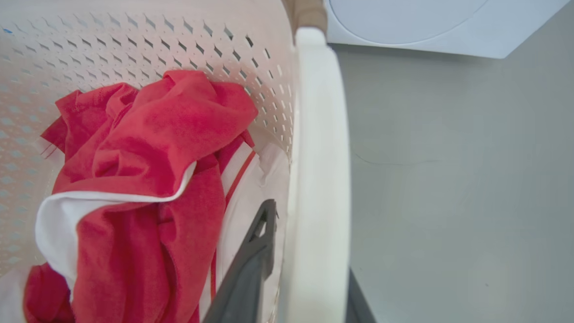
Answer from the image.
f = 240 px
Point 443,210 closer than 10 centimeters to the lens? Answer yes or no.
No.

Which one is more distant from the lens: point 25,174 or point 223,119? Reply in plain English.
Between point 25,174 and point 223,119, the more distant from the lens is point 25,174.

From the camera's point of view, is point 381,302 more than 30 centimeters away? Answer yes or no.
No.

how much further is point 435,72 than point 431,302 from the cam
[cm] Reply in plain English.
Point 435,72 sits deeper in the scene than point 431,302, by 3.4 centimeters.

